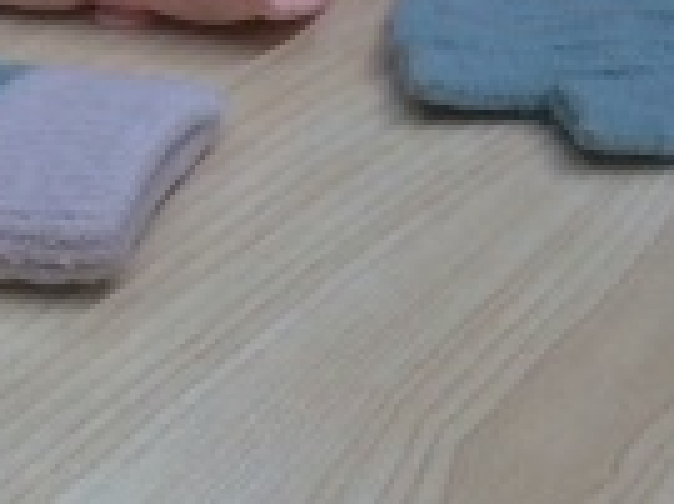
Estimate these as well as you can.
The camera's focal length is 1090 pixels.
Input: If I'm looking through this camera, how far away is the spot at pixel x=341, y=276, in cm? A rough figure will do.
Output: about 23 cm
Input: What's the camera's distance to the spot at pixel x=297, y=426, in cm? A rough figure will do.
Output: about 19 cm
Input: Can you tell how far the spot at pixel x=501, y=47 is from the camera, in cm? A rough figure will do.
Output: about 30 cm
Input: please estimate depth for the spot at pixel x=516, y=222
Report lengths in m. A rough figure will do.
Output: about 0.25 m
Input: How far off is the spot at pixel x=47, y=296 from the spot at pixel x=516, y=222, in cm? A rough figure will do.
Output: about 10 cm
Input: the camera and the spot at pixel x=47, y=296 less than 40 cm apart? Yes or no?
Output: yes
